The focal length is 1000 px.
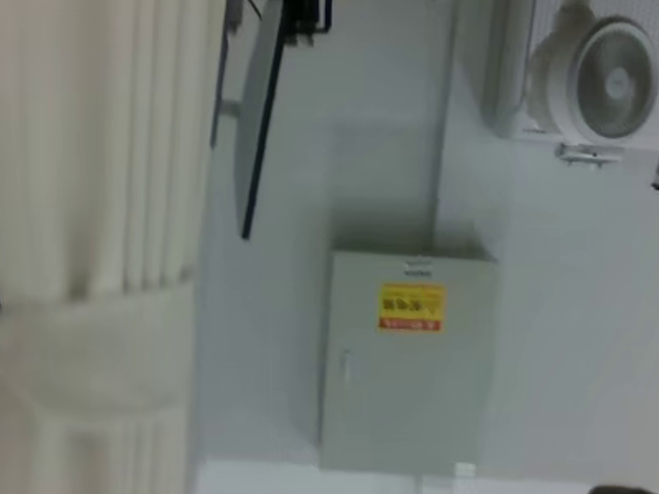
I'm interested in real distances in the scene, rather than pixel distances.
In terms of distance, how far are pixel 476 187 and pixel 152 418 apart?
7.441 feet

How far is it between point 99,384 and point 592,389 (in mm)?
2481

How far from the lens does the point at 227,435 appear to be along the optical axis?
2.965 meters

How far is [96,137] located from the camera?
672mm

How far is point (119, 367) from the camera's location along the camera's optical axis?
71.2cm

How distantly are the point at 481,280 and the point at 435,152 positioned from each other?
392mm

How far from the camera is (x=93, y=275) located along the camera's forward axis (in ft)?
2.271

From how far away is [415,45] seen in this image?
9.380 ft

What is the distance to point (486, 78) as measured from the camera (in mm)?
2873

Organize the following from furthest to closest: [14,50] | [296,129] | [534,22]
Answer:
[296,129], [534,22], [14,50]

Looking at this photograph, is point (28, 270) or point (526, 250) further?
point (526, 250)

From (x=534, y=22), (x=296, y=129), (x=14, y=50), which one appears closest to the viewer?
(x=14, y=50)

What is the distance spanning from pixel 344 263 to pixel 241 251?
0.300 meters

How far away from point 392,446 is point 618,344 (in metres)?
0.727

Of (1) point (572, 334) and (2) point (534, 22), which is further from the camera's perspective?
(1) point (572, 334)

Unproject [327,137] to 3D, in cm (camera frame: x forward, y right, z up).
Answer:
(288.8, -0.5, 31.2)

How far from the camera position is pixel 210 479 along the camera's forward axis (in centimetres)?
298.0

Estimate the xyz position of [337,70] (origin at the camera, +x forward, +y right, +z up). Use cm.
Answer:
(286.6, 2.3, 50.0)

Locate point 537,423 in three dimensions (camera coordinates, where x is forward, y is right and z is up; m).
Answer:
(2.985, 0.616, -0.525)

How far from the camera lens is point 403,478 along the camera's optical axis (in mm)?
2992

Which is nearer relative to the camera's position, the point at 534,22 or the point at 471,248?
the point at 534,22

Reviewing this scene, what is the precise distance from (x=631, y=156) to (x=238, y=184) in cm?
167.2

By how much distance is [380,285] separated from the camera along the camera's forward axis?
2914mm
